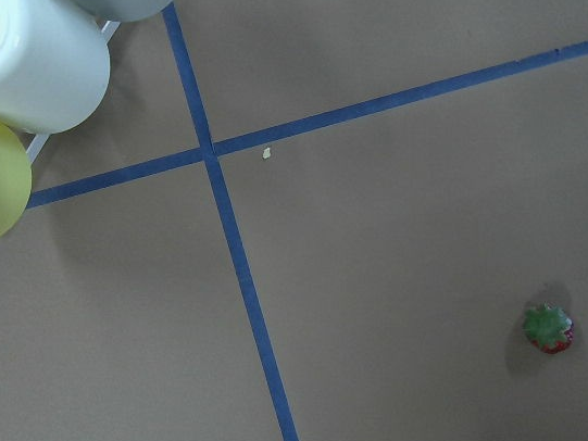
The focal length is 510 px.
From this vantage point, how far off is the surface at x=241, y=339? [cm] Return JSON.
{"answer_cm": 35.3}

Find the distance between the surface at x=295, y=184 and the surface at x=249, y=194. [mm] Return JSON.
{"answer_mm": 33}

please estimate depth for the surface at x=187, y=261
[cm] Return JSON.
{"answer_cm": 35.1}

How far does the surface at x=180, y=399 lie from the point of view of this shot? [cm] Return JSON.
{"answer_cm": 35.0}

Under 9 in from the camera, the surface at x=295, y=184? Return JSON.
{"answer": false}

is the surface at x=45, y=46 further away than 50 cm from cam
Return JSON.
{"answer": false}

